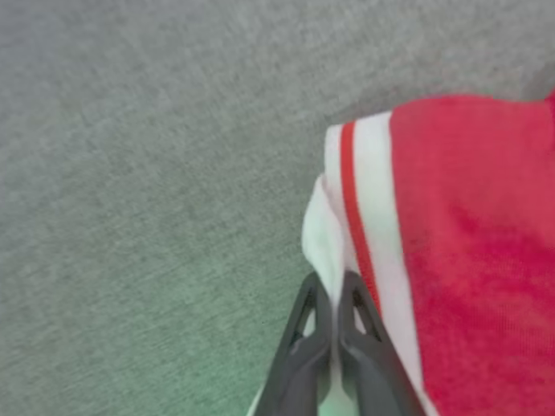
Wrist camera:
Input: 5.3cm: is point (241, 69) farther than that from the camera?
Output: Yes
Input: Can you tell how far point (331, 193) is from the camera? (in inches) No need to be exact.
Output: 4in
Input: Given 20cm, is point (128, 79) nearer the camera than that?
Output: Yes
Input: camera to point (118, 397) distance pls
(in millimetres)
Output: 115mm
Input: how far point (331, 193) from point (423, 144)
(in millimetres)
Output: 27mm
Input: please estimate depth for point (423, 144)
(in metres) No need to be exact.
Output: 0.10m
